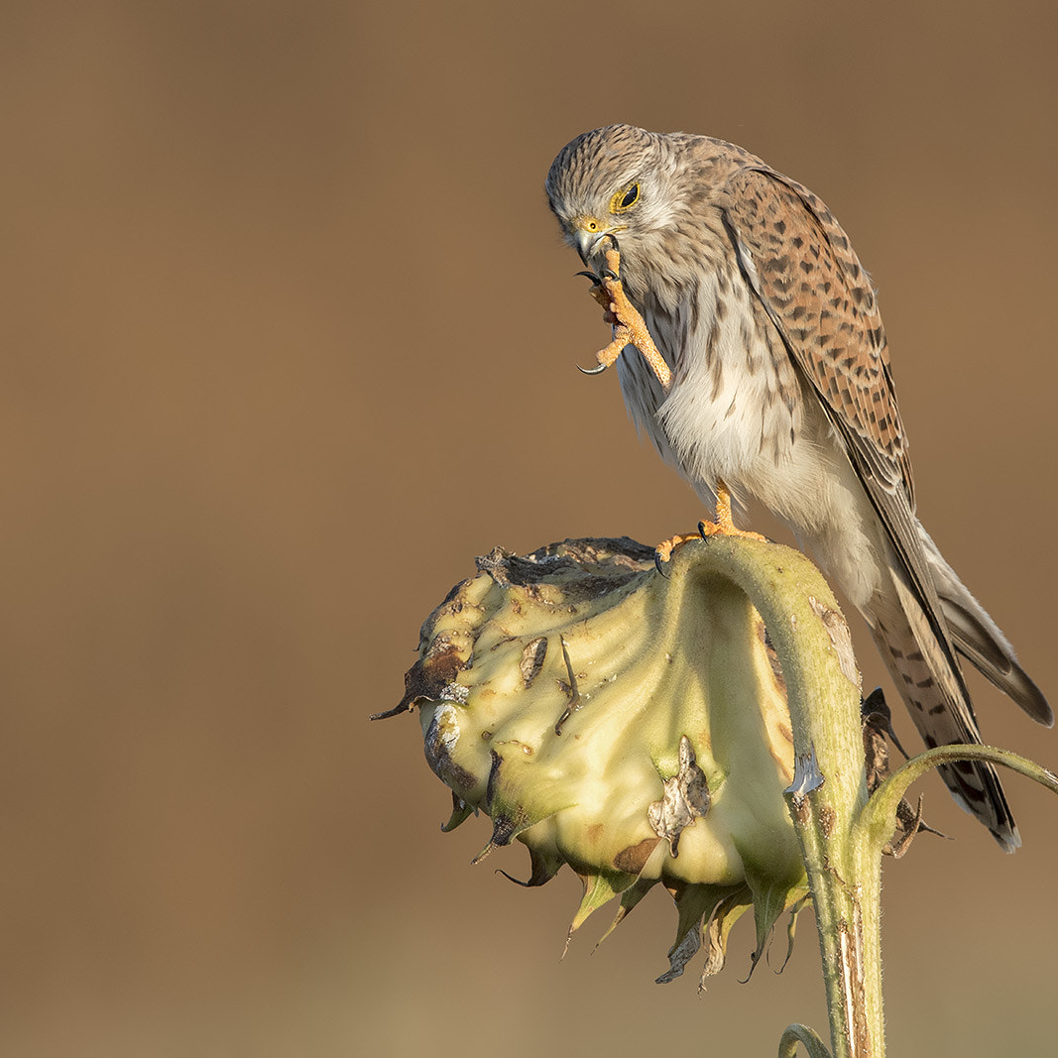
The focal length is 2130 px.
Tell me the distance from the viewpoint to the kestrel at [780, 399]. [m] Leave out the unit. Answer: 0.766
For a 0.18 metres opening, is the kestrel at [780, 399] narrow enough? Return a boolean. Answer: true
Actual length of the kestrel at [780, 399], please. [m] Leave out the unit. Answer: 0.295
